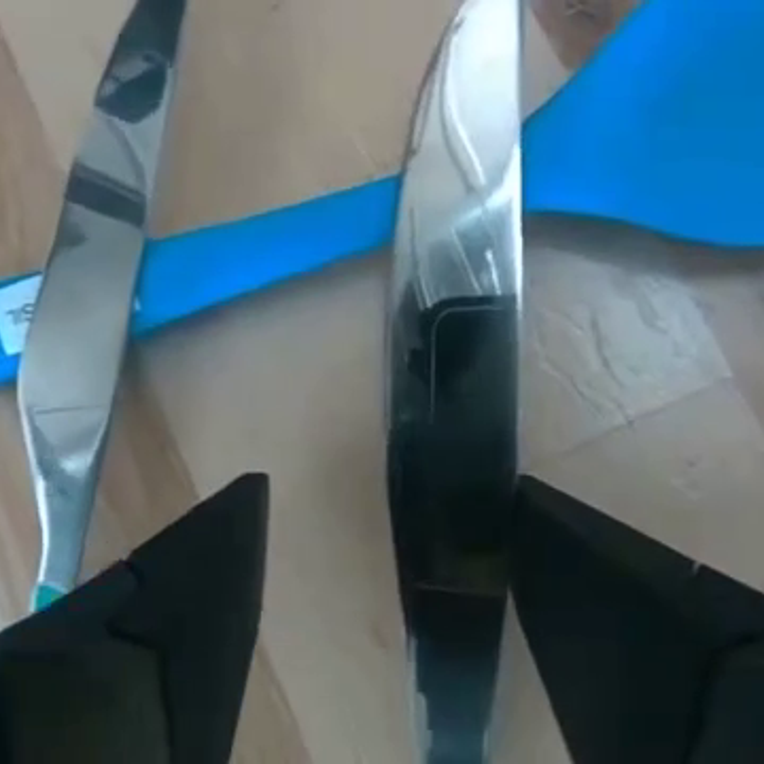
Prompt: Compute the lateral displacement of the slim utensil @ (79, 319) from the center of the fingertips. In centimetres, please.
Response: 5.0 cm left, more or less.

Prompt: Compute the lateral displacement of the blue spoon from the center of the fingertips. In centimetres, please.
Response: 4.9 cm right, more or less.

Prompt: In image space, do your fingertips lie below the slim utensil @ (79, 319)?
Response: Yes.

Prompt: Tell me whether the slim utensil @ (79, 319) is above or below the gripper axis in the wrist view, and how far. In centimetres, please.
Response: Shift 2.6 cm up to line up.

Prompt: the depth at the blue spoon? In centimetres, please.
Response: Roughly 9.3 cm from the viewpoint.

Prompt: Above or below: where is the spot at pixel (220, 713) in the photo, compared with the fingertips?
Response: The spot at pixel (220, 713) appears below the fingertips in the photo.

